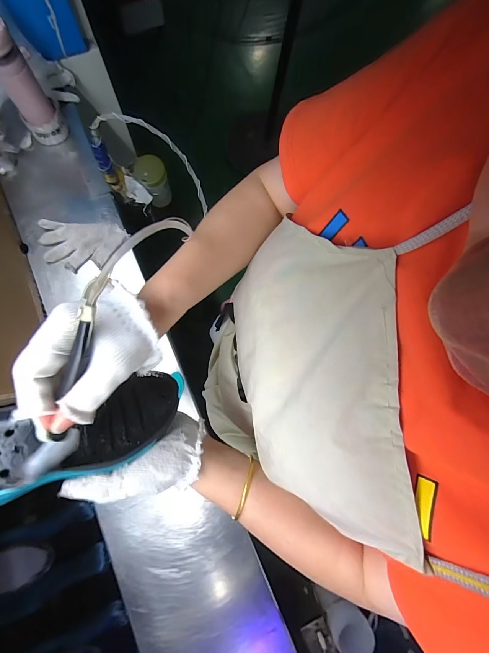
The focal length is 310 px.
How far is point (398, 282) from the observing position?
0.607 ft

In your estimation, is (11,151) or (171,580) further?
(11,151)

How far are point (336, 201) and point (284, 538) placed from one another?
30.6 centimetres

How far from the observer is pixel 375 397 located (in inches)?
7.68

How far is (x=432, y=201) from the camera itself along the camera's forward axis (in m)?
0.175

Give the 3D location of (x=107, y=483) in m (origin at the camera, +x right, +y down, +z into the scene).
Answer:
(-0.118, 0.134, 0.269)

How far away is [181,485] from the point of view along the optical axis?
1.005ft

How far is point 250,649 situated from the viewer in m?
0.580

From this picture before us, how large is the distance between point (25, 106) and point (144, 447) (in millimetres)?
730

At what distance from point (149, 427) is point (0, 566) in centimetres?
54.7

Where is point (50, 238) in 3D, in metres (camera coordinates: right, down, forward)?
(-0.426, -0.196, 0.634)

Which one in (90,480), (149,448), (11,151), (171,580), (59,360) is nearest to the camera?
(59,360)

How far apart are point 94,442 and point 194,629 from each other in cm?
50.9

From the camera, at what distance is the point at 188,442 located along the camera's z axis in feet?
1.007

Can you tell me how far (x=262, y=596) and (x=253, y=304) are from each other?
2.008 feet

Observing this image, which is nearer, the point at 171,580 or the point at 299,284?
the point at 299,284

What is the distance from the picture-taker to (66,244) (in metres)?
0.637

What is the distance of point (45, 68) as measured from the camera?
656 millimetres

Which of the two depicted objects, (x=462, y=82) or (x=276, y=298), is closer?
(x=462, y=82)

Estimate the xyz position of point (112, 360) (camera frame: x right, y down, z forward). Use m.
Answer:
(-0.100, 0.024, 0.229)

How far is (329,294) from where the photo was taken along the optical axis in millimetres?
217

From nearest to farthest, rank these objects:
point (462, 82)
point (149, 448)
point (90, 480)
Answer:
point (462, 82) → point (90, 480) → point (149, 448)

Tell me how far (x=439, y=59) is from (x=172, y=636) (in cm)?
82.2
